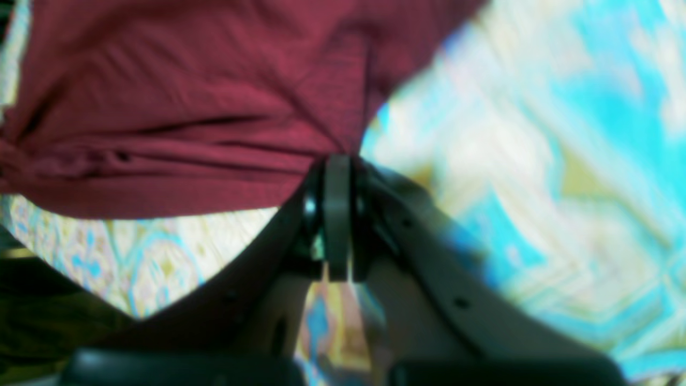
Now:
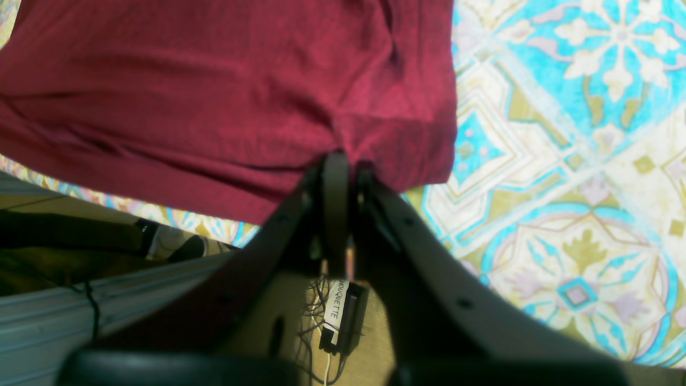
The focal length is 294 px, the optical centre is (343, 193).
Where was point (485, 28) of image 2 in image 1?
[502, 45]
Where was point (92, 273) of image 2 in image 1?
hidden
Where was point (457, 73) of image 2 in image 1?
[457, 130]
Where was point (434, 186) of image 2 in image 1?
hidden
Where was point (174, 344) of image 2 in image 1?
on the gripper
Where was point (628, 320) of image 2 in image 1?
out of view
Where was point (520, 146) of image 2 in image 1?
[586, 253]
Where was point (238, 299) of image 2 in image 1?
on the gripper
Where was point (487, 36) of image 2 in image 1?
[507, 59]
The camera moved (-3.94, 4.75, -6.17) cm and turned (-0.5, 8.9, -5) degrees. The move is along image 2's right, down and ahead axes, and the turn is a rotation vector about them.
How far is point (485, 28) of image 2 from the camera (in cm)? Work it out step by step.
Match in image 1: (502, 45)
Lens distortion: small
Corrected for the turn = (502, 45) rotated by (0.5, -8.9, 5) degrees = (459, 64)
Shift in y = 64 - 28 = 36 px
Pixels from centre = 64 - 193 = -129 px
Depth = (focal length * move down - pixels from centre * move ahead) / shift = (294 * 4.75 - (-129) * (-6.17)) / 36 = (1396.5 - 795.93) / 36 = 600.57 / 36 = 16.7 cm
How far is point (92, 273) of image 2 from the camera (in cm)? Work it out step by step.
Match in image 1: hidden, so can't triangulate
Depth: about 86.5 cm
